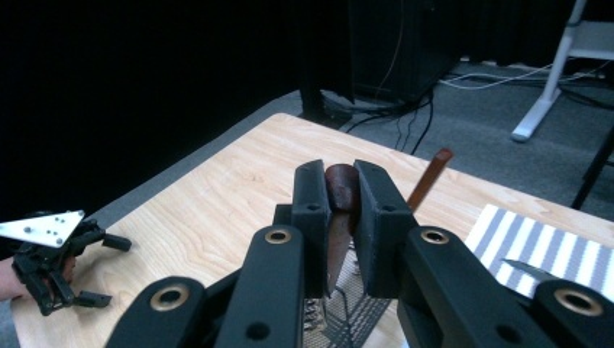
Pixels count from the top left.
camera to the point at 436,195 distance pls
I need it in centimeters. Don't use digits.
Forty-nine centimetres

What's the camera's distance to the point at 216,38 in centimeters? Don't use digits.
One hundred twenty-three centimetres

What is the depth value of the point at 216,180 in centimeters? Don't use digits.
Sixty-one centimetres

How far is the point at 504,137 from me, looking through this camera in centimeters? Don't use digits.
One hundred forty-five centimetres

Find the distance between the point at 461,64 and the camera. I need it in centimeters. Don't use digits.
Two hundred six centimetres

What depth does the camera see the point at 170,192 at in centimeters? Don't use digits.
Sixty-one centimetres

